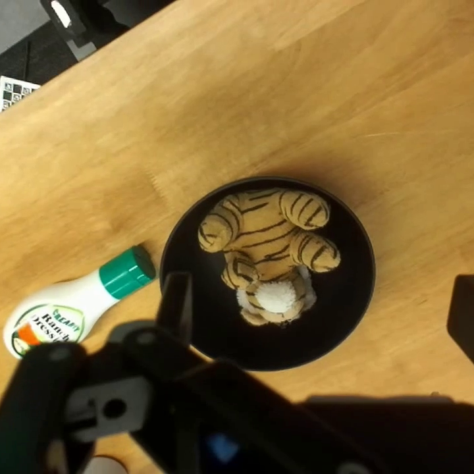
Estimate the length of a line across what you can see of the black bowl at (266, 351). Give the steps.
True size ~ 16.9 cm
Edge pixels: (222, 186), (319, 358)
Apparent size = sqrt((319 - 222)**2 + (358 - 186)**2) = 197 px
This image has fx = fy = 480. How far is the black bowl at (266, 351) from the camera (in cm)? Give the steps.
Distance from the camera = focal length * true size / apparent size = 480 * 16.9 / 197 = 41.2 cm
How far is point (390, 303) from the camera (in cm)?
46.2
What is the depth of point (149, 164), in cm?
41.7
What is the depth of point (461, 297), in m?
0.153
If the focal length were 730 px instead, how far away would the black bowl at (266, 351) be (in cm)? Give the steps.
Distance from the camera = focal length * true size / apparent size = 730 * 16.9 / 197 = 62.6 cm
